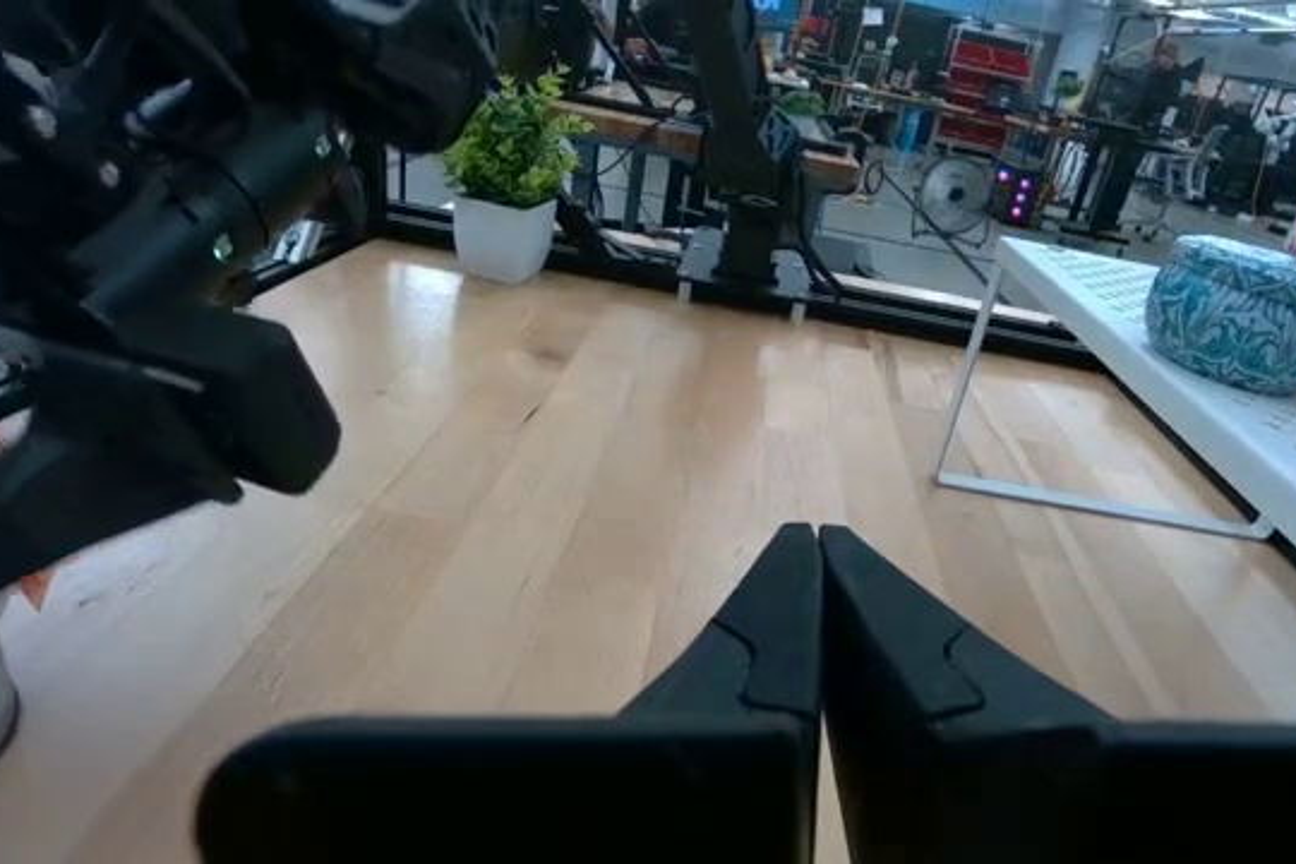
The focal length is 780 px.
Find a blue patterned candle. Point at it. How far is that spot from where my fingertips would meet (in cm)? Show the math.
Where the fingertips would meet: at (823, 560), depth ≈ 10.9 cm
Blue patterned candle: at (1256, 313), depth ≈ 23.8 cm
Forward = object depth − fingertip depth = 23.8 − 10.9 = 12.9 cm
Right of the fingertips ≈ 14.6 cm
Down from the fingertips ≈ -5.4 cm
Straight-line distance = √(forward² + right² + down²) = √(12.9² + 14.6² + (-5.4)²) = 20.2 cm
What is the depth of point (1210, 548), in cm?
47.6
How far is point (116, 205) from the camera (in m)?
0.21
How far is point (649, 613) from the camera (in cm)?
33.1
